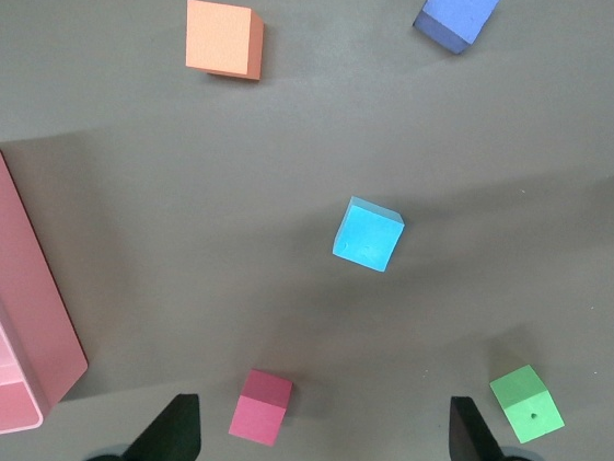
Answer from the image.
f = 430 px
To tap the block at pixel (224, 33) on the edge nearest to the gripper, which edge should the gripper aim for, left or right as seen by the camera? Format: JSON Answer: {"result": "right"}
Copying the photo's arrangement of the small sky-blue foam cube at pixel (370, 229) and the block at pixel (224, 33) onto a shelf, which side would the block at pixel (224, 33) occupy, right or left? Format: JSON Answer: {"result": "left"}
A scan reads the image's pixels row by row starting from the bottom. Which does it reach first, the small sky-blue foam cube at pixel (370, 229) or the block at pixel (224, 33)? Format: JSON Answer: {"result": "the small sky-blue foam cube"}
